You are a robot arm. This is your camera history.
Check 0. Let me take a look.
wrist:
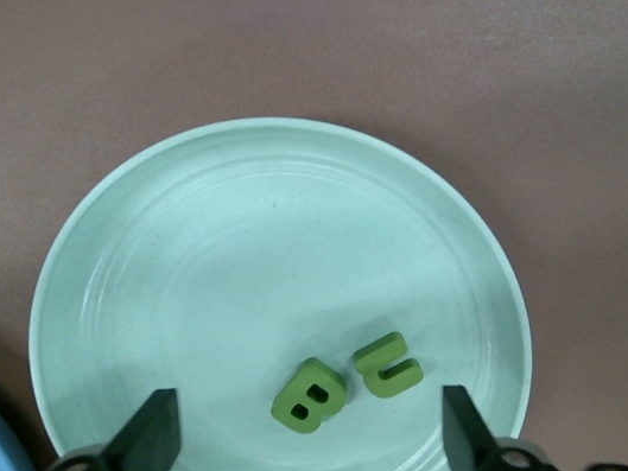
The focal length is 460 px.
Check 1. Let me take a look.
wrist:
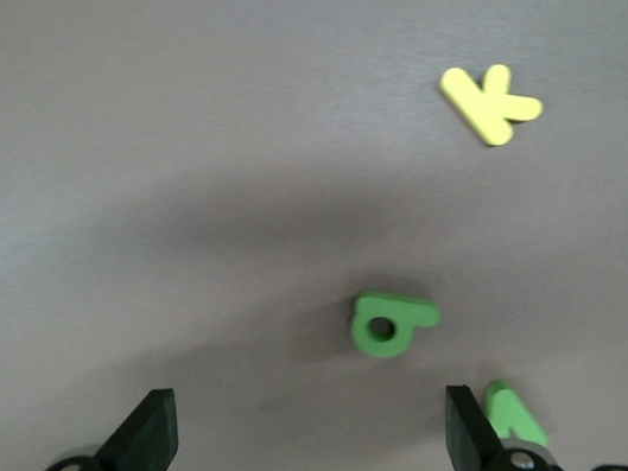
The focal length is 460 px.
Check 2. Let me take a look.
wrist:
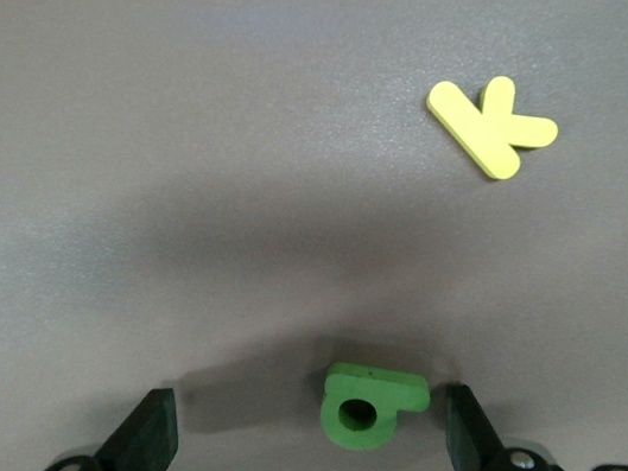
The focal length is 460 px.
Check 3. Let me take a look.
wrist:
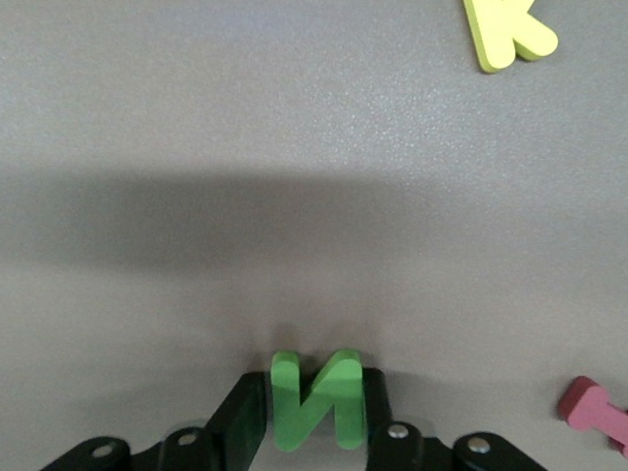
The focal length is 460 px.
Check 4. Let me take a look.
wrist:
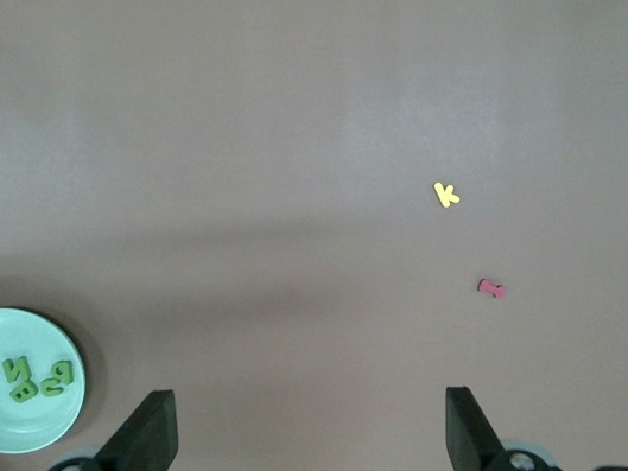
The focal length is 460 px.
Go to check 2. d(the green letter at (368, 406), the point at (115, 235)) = 97 millimeters
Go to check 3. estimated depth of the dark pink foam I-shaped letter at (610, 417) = 146 millimeters
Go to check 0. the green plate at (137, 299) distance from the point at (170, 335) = 21 millimeters
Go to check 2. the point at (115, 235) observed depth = 148 millimeters
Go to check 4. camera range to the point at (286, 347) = 621 millimeters
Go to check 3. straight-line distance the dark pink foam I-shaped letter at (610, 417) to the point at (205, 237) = 145 millimeters
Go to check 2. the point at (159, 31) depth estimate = 138 millimeters
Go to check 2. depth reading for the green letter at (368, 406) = 146 millimeters
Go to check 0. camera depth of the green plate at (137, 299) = 204 millimeters
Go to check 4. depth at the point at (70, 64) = 594 millimeters
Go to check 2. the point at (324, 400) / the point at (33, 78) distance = 133 millimeters
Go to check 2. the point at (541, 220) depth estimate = 132 millimeters
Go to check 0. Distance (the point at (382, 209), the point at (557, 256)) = 80 millimeters
